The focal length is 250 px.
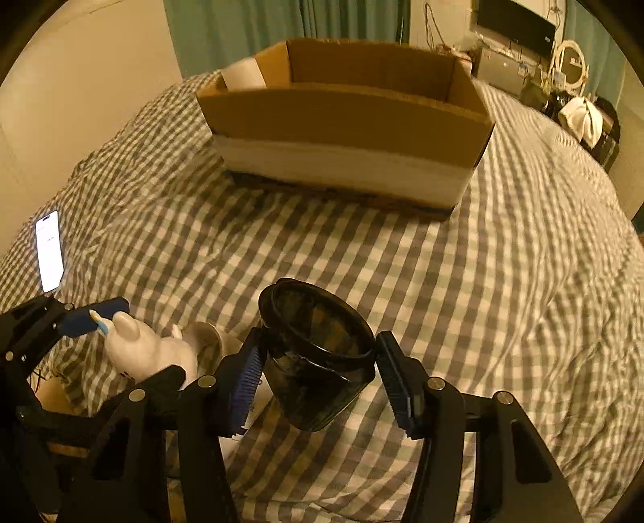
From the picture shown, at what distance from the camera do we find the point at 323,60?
0.753 feet

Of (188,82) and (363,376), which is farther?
(188,82)

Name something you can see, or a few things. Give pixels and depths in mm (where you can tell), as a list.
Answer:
- lit phone (49, 250)
- black jar (318, 354): 90 mm

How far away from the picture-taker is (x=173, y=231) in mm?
203

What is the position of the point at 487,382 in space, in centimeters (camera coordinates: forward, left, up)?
(12.8, -11.2, -7.6)

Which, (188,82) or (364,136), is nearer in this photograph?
(364,136)

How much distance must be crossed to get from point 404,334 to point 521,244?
0.146 metres

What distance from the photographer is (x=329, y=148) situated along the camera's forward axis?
0.532 feet

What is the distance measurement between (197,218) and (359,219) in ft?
0.498

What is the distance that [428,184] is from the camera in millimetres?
166

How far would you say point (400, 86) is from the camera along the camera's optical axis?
0.773 ft

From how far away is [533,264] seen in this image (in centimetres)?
16.3

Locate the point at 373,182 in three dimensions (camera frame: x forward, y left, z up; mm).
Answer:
(181, -39, 67)

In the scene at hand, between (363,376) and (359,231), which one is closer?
(363,376)

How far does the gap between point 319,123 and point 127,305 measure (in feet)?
0.638

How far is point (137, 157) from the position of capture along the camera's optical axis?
1.020 feet

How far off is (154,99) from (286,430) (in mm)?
815

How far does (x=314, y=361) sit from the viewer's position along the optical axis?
88 mm
